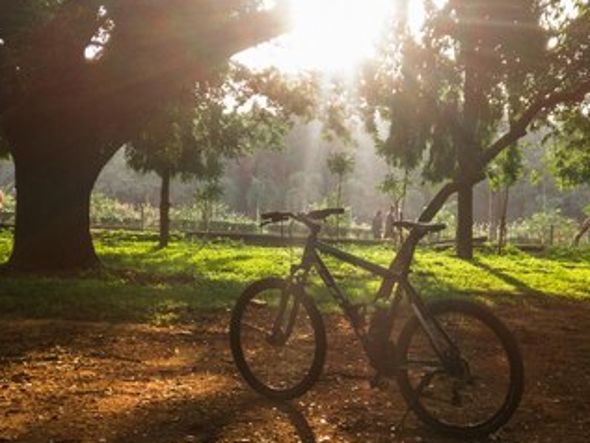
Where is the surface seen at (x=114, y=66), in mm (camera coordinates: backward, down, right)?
(-11738, -2680, -3139)

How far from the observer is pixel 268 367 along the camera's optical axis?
5.10 metres

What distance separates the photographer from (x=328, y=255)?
16.0ft

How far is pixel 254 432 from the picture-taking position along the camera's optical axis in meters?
4.15

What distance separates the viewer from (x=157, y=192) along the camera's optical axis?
242 ft

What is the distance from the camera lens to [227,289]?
445 inches

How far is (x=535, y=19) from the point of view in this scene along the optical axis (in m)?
13.2

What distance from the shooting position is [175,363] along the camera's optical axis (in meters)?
6.09

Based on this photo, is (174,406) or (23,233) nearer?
(174,406)

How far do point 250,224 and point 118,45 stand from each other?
3509 centimetres

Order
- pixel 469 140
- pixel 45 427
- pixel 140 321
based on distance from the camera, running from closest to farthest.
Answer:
1. pixel 45 427
2. pixel 140 321
3. pixel 469 140

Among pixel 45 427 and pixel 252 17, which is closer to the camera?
pixel 45 427

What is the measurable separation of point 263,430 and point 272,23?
8926 millimetres

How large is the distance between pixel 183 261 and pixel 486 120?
13.9m

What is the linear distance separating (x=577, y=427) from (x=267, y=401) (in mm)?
2291

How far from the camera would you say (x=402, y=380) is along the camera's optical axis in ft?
14.0

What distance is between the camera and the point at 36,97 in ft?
36.2

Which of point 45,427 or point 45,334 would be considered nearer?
point 45,427

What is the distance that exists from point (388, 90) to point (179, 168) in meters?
13.2

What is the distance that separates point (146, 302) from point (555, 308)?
6.63 m

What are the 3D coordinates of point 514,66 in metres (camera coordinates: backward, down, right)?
(-13.18, -3.14, 4.50)

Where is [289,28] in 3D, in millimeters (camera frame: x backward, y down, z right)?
(-11944, -3431, -76)

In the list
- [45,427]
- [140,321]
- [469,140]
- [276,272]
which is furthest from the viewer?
[469,140]
